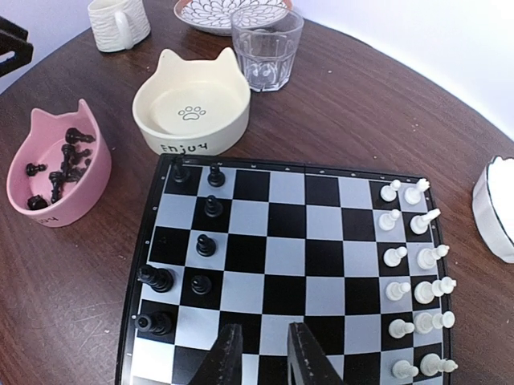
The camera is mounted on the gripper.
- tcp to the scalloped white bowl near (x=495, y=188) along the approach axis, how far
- 175mm.
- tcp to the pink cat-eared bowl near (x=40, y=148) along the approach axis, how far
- 187mm.
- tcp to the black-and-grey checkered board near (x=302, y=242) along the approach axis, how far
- 122mm.
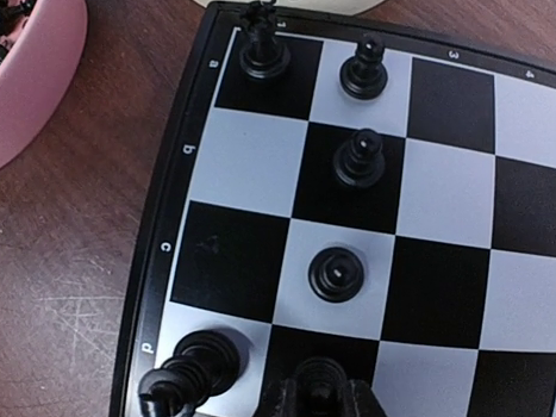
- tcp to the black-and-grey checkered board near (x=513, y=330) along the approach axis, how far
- 21mm.
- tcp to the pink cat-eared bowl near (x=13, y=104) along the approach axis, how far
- 59mm.
